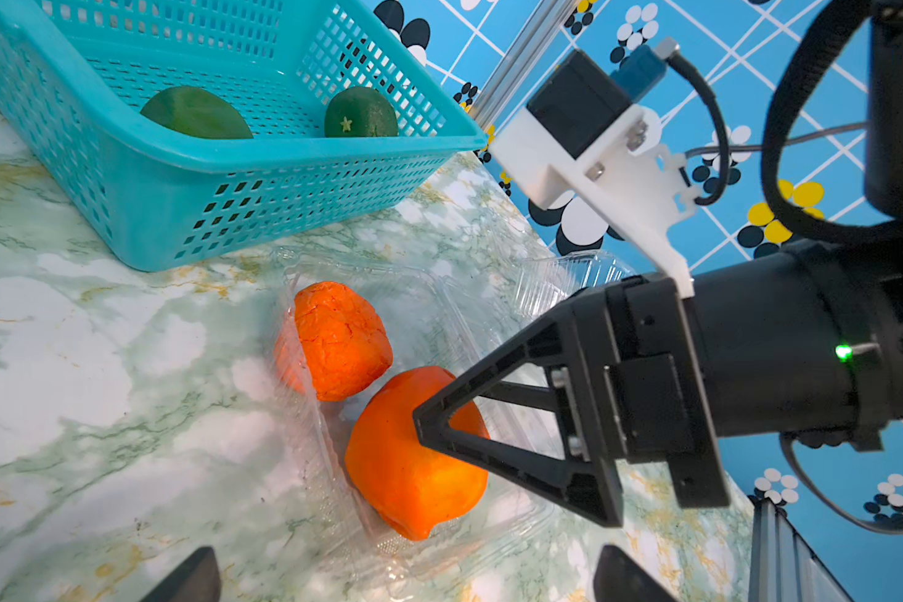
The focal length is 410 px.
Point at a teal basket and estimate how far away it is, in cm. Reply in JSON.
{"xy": [68, 53], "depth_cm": 14.2}
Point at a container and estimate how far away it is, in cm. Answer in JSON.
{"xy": [401, 573], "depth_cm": 21.8}
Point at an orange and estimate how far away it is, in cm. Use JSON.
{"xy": [422, 488], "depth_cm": 19.0}
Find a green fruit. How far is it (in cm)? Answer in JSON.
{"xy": [188, 110], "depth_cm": 22.9}
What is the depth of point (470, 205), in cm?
59.6
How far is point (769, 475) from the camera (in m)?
0.593
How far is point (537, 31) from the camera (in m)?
0.701
